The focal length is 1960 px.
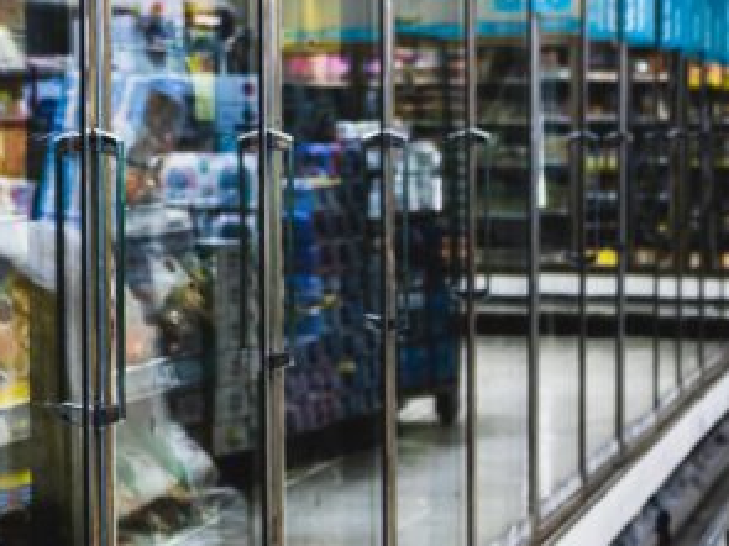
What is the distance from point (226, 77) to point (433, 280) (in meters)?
1.37

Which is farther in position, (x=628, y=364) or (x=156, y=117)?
(x=628, y=364)

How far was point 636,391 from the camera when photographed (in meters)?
7.52

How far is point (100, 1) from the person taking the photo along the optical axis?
8.44 ft

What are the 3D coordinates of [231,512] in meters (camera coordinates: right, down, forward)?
(-0.24, 0.44, 3.57)

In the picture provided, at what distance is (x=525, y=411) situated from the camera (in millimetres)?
5491

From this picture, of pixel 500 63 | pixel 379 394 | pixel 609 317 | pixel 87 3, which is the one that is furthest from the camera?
pixel 609 317

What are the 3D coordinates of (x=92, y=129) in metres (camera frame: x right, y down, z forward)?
(-0.36, -0.19, 2.55)

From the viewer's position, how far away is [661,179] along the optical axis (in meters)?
8.53

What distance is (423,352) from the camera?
5261 millimetres

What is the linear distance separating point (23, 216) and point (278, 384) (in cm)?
77

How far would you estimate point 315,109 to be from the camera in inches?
178

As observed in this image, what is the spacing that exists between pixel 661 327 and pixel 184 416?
16.0ft

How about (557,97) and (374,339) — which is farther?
(557,97)

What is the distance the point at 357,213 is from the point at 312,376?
15.4 inches

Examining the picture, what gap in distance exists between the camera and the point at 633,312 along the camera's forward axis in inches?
292

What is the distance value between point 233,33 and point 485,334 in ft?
5.76

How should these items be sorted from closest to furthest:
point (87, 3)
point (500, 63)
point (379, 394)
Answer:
1. point (87, 3)
2. point (379, 394)
3. point (500, 63)

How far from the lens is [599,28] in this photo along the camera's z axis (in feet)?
22.8

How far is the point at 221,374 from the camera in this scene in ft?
11.7

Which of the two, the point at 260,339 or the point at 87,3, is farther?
the point at 260,339

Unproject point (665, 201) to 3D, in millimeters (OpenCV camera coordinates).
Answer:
(1302, -312, 8636)

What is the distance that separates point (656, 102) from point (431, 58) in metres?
3.64
